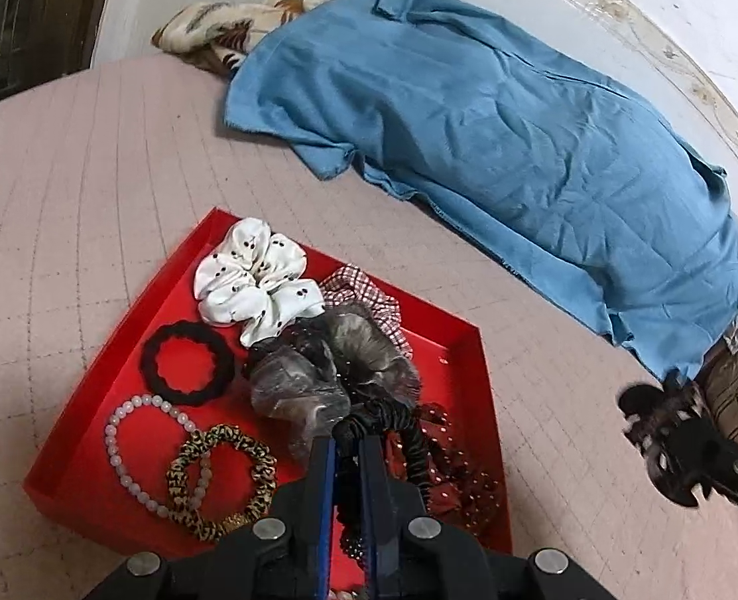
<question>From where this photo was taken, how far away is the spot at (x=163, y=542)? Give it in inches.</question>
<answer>5.4</answer>
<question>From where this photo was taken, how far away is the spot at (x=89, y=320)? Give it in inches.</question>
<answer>7.9</answer>
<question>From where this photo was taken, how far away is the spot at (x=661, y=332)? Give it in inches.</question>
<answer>24.3</answer>
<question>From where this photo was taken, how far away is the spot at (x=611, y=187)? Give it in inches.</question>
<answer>20.8</answer>
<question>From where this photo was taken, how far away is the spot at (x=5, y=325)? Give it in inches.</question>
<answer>6.6</answer>
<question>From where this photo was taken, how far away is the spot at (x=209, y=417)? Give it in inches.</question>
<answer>7.6</answer>
